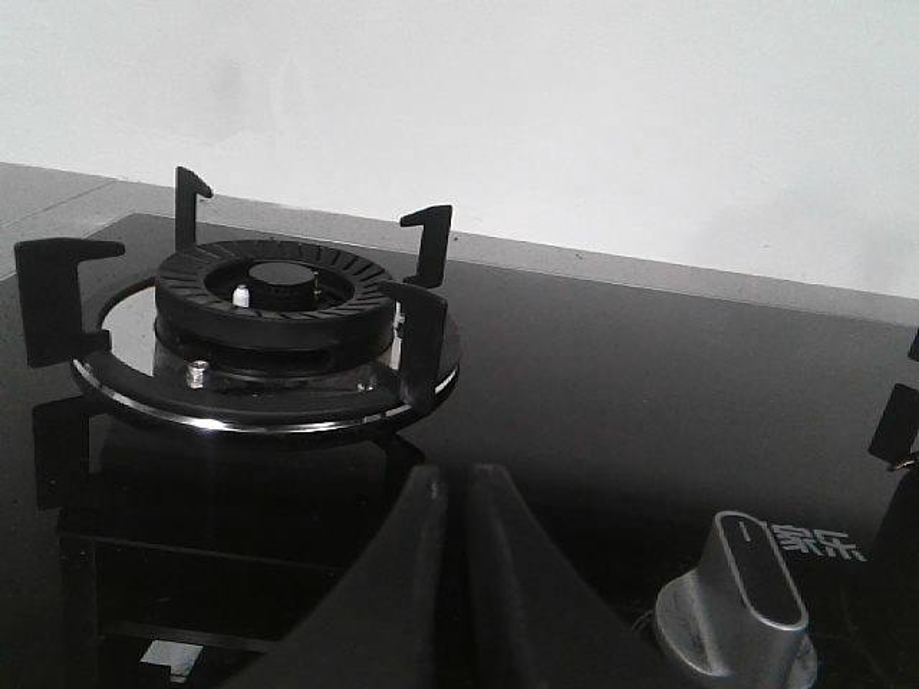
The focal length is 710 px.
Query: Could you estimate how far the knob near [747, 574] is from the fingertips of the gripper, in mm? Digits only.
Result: 102
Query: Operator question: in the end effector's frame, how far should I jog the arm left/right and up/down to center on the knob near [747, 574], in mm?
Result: right 74, down 53
